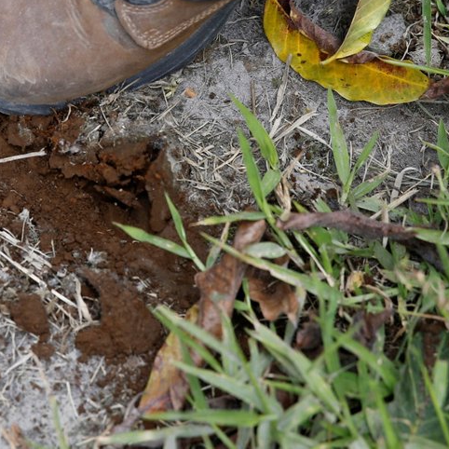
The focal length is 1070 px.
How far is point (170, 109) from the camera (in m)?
0.75
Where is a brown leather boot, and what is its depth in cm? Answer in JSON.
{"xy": [74, 11], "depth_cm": 70.7}
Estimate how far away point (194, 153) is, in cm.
73.1
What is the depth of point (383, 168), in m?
0.73
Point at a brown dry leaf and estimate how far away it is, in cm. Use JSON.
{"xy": [205, 316], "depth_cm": 66.0}
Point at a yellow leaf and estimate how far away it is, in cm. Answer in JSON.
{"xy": [338, 74], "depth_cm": 74.6}
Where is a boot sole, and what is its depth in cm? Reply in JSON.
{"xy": [131, 82], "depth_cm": 74.6}
